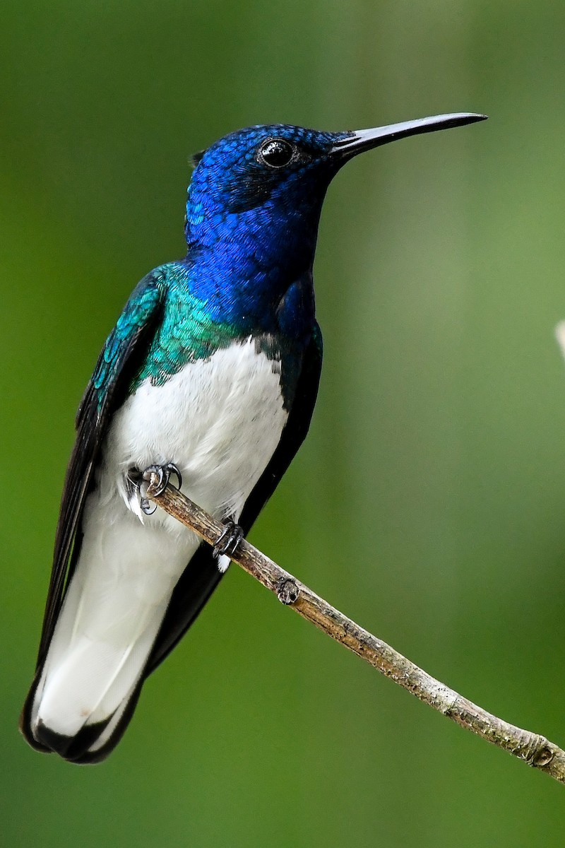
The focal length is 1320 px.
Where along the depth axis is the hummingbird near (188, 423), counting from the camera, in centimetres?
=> 15.8
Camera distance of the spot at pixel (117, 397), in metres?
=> 0.164
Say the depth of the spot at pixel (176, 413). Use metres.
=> 0.158
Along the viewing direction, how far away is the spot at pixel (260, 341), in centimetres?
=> 15.6
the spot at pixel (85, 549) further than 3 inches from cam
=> yes
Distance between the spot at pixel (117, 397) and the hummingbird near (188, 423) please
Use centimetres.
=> 1.1
